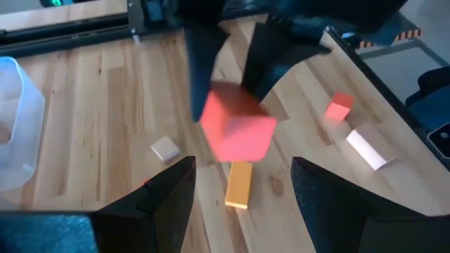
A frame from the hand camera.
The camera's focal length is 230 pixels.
If the image's left-right axis were reversed, which side of the orange-yellow bar would the small pale cube near x=165, y=148 be on: left or right? Return JSON.
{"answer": "right"}
If a push sent the orange-yellow bar sliding toward the small pale cube near x=165, y=148, which direction would it head from the camera's viewpoint, left or right? Return JSON.
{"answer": "left"}
